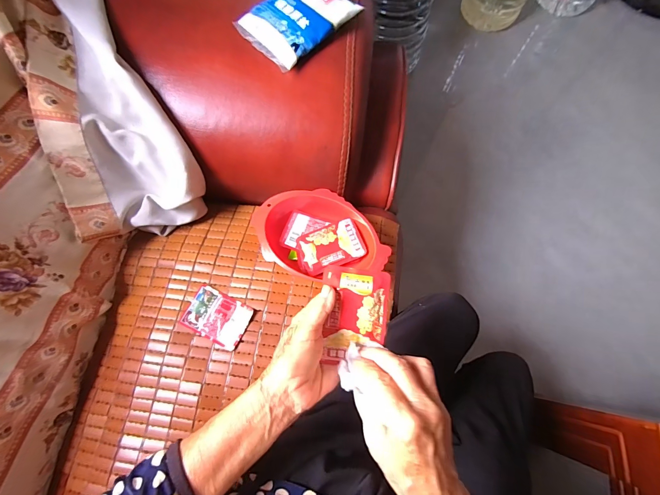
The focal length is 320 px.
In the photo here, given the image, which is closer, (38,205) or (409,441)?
(409,441)

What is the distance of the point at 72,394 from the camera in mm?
486

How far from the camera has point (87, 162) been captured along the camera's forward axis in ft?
1.600

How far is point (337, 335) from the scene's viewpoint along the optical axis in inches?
13.13

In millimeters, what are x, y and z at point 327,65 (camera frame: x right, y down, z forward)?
(-4, -274, 486)

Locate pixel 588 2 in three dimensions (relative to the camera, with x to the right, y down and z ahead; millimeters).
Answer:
(1035, -982, 1290)

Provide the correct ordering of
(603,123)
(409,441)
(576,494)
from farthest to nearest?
(603,123), (576,494), (409,441)

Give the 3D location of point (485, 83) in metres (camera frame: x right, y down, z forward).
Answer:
(0.670, -0.710, 1.393)

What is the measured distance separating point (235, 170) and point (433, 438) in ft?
1.569

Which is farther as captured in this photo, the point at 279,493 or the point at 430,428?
the point at 279,493

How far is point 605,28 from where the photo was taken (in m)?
1.382

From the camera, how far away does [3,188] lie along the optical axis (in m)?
0.431

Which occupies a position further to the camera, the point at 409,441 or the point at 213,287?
the point at 213,287

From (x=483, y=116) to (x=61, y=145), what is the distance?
1.536 meters

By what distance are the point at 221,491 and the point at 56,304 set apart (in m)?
0.378

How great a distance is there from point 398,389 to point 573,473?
843 mm

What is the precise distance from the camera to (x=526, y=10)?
4.097ft

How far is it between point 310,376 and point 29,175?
48.4 centimetres

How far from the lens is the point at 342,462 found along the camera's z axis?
34.0cm

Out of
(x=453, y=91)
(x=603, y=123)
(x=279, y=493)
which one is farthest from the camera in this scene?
(x=453, y=91)

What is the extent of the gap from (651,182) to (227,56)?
5.074 ft

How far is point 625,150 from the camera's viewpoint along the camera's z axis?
4.214ft

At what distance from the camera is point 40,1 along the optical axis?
47.7 cm
